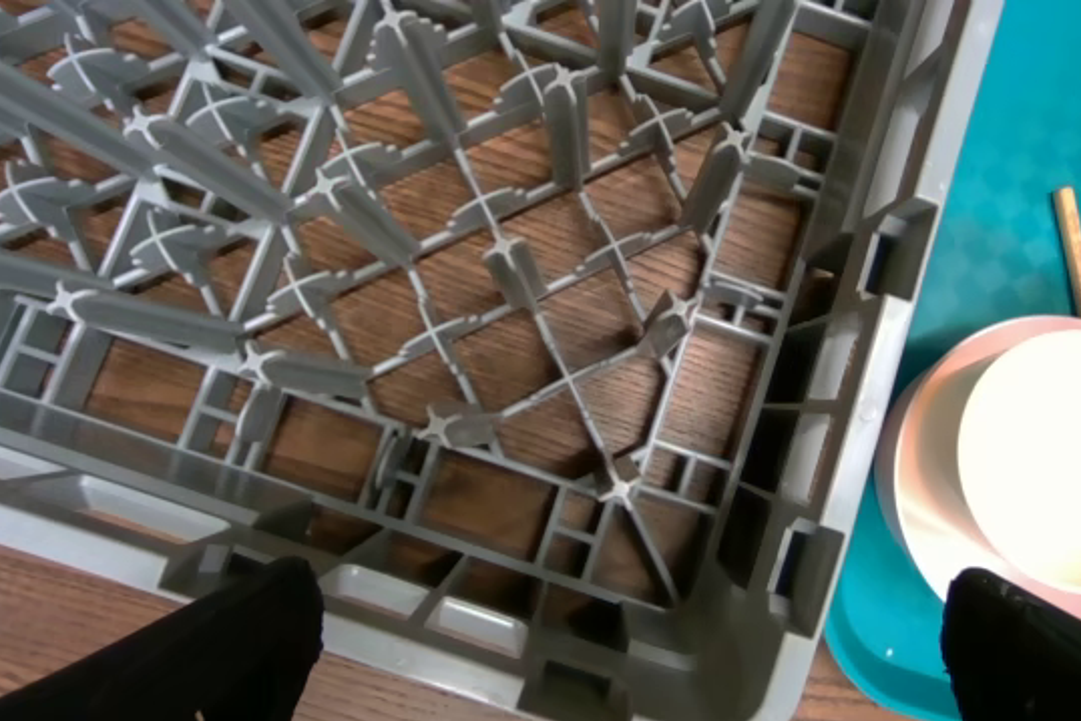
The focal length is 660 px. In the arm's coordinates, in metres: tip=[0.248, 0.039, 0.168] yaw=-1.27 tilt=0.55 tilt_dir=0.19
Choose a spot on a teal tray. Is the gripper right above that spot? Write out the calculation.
Teal tray: at (1049, 101)
Where the gripper would land: (602, 488)
Error right in the image ≈ 0.198 m
Error up in the image ≈ 0.173 m
Image right, in the arm's axes = (cos(yaw), sin(yaw)) = (cos(-1.27), sin(-1.27)) = (0.296, -0.955)
Image up, in the arm's axes = (-sin(yaw), cos(yaw)) = (0.955, 0.296)
Move = error right × image right + error up × image up = 0.198 × (0.296, -0.955) + 0.173 × (0.955, 0.296) = (0.224, -0.138) m
Goal = tip + move = (0.248, 0.039) + (0.224, -0.138) = (0.472, -0.099) m
Length of the move = √(0.224² + (-0.138)²) = 0.263 m
Lined up (within 0.02 m)? 0.263 ≥ 0.02, so no
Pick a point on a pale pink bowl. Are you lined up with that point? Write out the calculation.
Pale pink bowl: at (921, 501)
Where the gripper would land: (602, 488)
Error right in the image ≈ 0.111 m
Error up in the image ≈ 0.000 m
Image right, in the arm's axes = (cos(yaw), sin(yaw)) = (cos(-1.27), sin(-1.27)) = (0.296, -0.955)
Image up, in the arm's axes = (-sin(yaw), cos(yaw)) = (0.955, 0.296)
Move = error right × image right + error up × image up = 0.111 × (0.296, -0.955) + 0.000 × (0.955, 0.296) = (0.033, -0.106) m
Goal = tip + move = (0.248, 0.039) + (0.033, -0.106) = (0.281, -0.067) m
Length of the move = √(0.033² + (-0.106)²) = 0.111 m
Lined up (within 0.02 m)? 0.111 ≥ 0.02, so no
